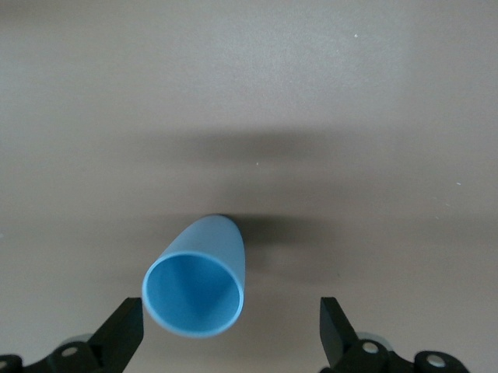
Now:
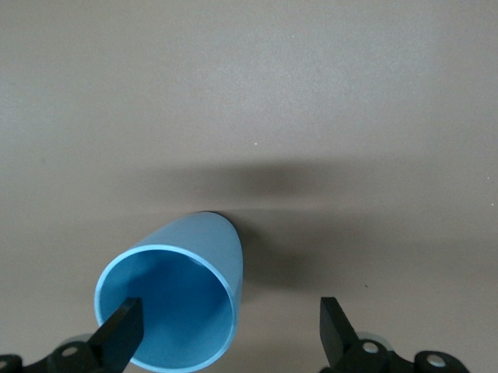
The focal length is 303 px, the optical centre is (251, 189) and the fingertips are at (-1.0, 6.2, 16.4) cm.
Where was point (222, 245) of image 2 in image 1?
[231, 243]
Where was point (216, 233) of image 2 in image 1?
[225, 236]
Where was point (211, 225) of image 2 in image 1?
[220, 228]
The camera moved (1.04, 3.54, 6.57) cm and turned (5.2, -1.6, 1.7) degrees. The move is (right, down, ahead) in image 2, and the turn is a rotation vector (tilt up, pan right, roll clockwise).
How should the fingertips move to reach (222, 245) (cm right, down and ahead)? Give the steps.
Same point in image 1: (231, 243)
Lens distortion: small
Corrected for the turn = (231, 243) rotated by (-5.2, 1.6, -1.7) degrees = (241, 272)
Parallax in y = 272 - 245 = 27 px
Pixels from centre = 272 - 189 = 83 px
Depth = (focal length × move down - pixels from centre × move ahead) / parallax = (303 × 3.54 - 83 × 6.57) / 27 = (1072.62 - 545.31) / 27 = 527.31 / 27 = 19.5 cm
Right of the camera = (x - centre x) × depth / focal length = (222 - 251) × 19.5 / 303 = -1.9 cm
Down from the camera = (y - centre y) × depth / focal length = (245 - 189) × 19.5 / 303 = 3.6 cm
Offset = (right, down, depth) - fingertips = (-1.9, 3.6, 19.5) - (-1.0, 6.2, 16.4) = (-0.9, -2.6, 3.1) cm
If I closed now, would that point be between the fingertips? no
